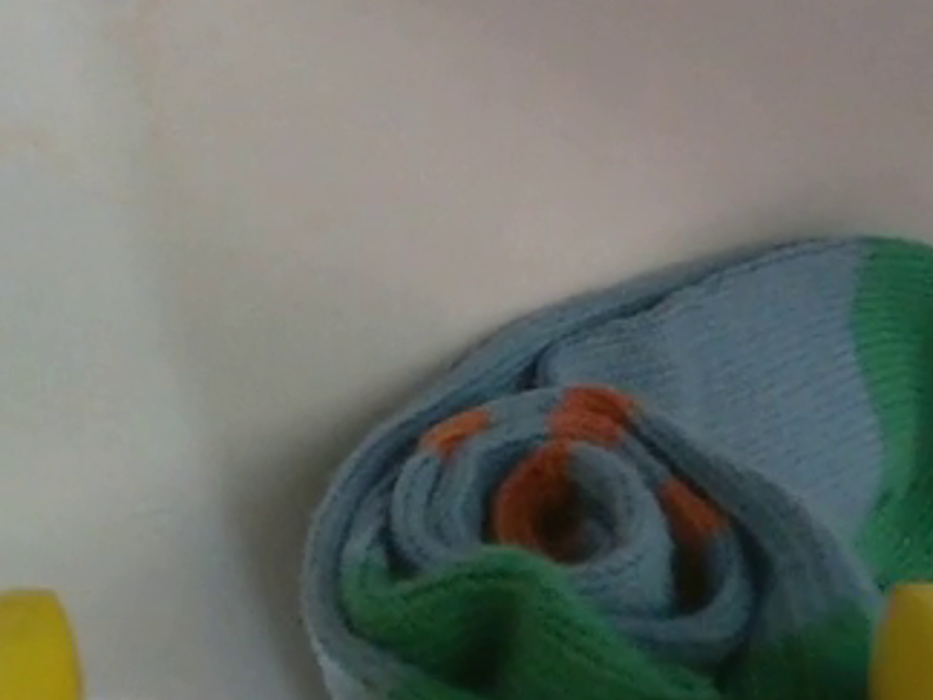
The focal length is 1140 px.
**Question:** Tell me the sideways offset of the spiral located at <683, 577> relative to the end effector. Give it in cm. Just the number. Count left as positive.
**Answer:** -2.2

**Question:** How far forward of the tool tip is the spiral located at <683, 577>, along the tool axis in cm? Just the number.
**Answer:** 1.9

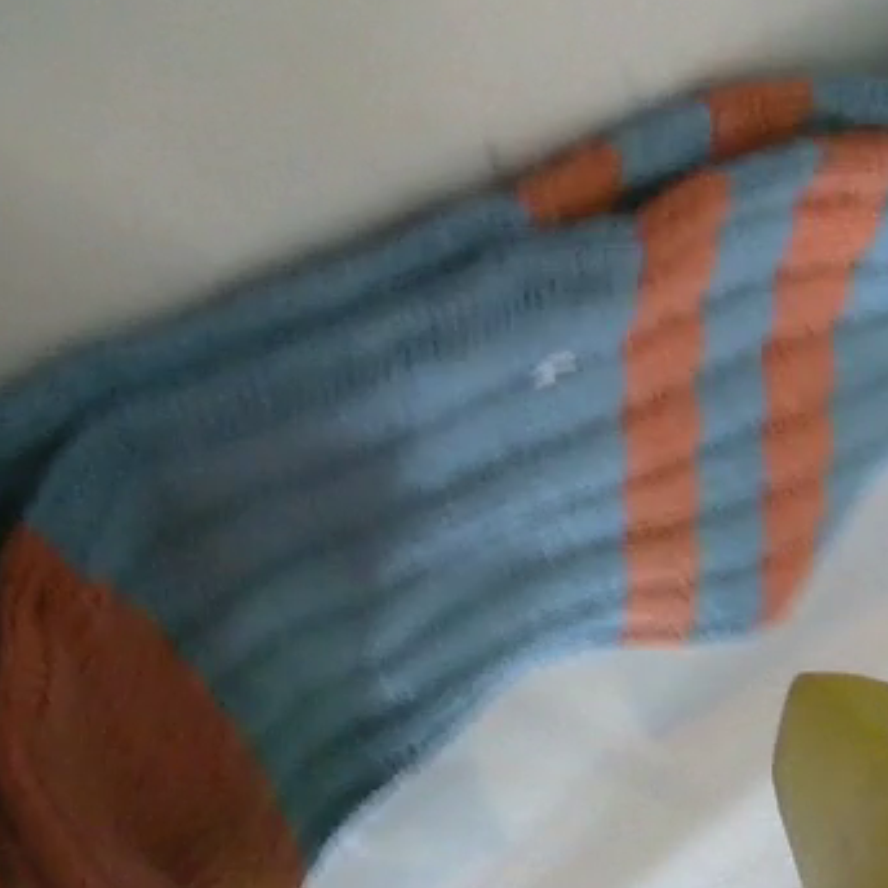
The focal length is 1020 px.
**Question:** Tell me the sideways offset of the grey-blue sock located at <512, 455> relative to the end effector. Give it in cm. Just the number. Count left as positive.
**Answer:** -1.5

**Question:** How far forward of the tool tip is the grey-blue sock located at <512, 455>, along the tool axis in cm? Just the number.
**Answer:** 3.0

